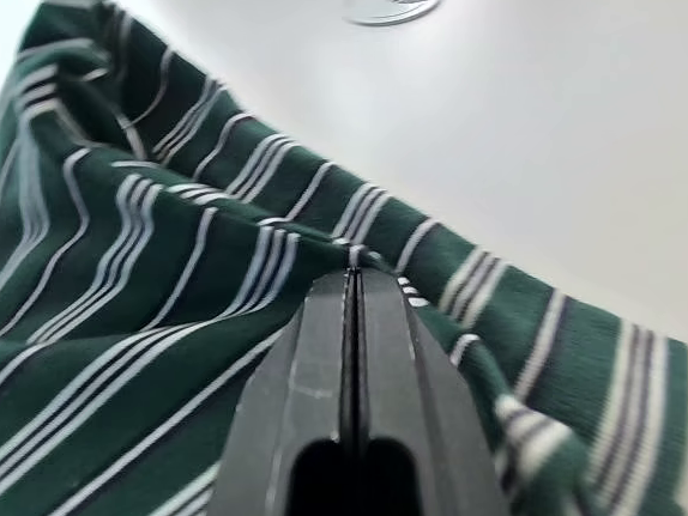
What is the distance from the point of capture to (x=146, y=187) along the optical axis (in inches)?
4.18

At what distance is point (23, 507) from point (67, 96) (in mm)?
122

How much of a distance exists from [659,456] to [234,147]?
0.462 feet

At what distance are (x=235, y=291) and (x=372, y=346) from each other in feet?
0.171

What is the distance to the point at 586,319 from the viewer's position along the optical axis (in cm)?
8.8

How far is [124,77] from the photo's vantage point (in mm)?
143

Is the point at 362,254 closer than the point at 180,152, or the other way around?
the point at 362,254

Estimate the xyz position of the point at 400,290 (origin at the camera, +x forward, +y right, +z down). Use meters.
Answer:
(0.076, 0.012, 0.007)

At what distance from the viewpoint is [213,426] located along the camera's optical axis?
0.079 meters

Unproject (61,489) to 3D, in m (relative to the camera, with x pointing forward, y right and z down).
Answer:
(0.077, -0.062, 0.051)

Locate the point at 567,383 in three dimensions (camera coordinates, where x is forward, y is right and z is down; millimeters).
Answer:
(77, 48, 27)

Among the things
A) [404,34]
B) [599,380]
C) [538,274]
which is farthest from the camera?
[404,34]

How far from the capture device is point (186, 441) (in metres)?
0.078

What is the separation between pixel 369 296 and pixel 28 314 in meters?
0.111

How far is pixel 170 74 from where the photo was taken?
0.469 ft

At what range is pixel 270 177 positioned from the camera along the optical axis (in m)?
0.121

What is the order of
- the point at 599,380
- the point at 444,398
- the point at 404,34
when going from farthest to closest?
1. the point at 404,34
2. the point at 599,380
3. the point at 444,398

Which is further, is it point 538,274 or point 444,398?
point 538,274

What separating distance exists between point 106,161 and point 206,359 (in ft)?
0.242

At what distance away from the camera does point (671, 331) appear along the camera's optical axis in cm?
9.5

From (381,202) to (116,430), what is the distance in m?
0.086

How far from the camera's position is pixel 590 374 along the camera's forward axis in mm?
78

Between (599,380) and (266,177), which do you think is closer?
(599,380)
